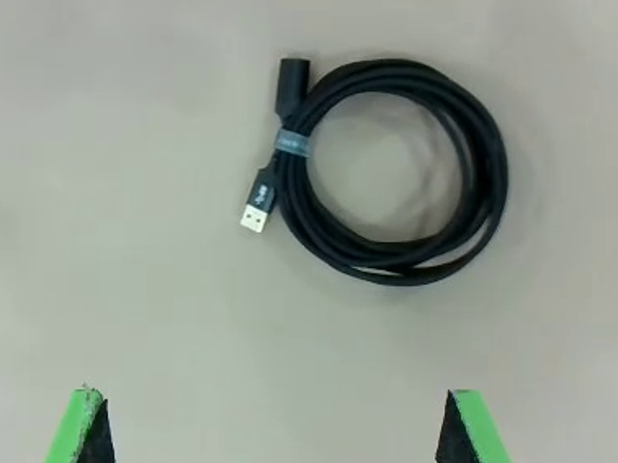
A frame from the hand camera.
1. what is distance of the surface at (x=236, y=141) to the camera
33.1 cm.
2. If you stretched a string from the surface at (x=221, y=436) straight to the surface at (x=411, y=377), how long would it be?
12.1 cm.
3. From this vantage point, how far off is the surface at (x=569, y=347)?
32.8 cm.
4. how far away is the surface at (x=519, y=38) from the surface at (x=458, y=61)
4.0 cm.
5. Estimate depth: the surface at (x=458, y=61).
31.9 cm.
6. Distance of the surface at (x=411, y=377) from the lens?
33.6 cm.
